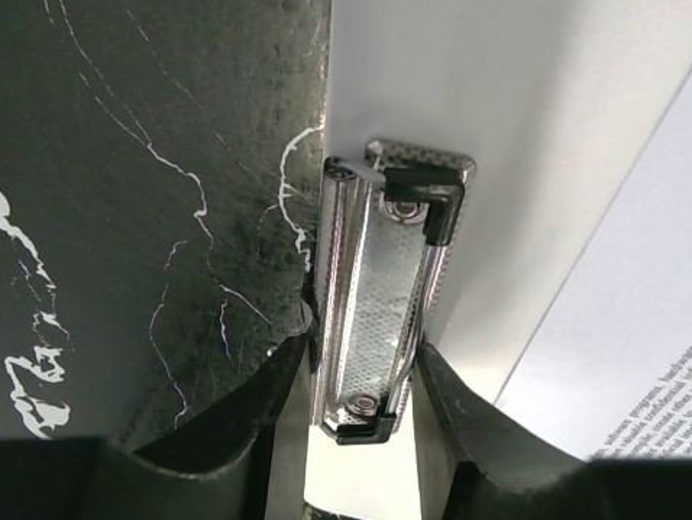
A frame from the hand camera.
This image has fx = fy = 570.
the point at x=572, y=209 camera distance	11.4cm
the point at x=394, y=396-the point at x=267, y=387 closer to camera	the point at x=267, y=387
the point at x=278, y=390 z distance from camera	10.3cm
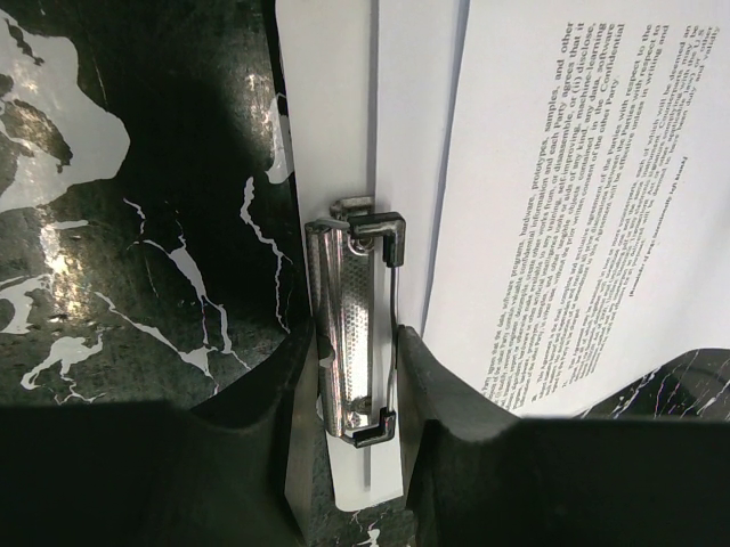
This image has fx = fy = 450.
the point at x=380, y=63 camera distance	11.4cm
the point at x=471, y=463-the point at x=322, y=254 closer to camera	the point at x=471, y=463
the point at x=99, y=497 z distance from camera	3.0cm
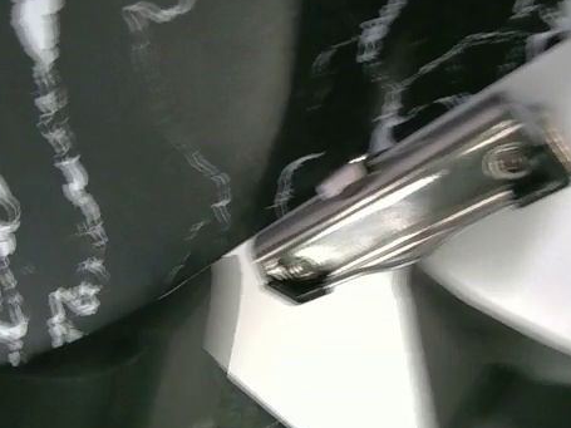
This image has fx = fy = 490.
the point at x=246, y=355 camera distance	20.8cm
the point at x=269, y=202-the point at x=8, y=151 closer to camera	the point at x=269, y=202
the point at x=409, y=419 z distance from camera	20.0cm
